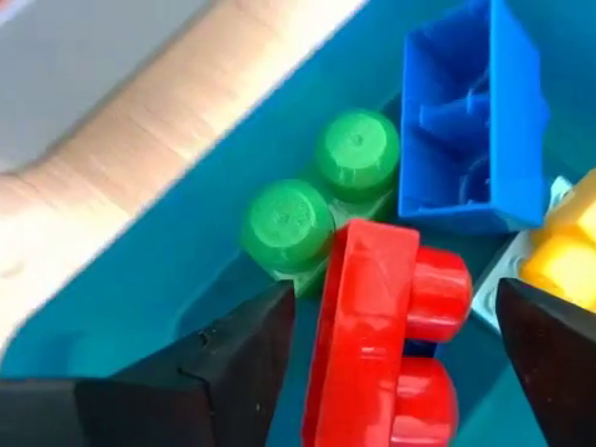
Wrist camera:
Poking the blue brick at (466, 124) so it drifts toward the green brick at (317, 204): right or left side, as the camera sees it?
right
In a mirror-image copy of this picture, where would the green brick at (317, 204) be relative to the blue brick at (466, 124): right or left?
right
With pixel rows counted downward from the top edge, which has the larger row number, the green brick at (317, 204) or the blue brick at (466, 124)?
the green brick
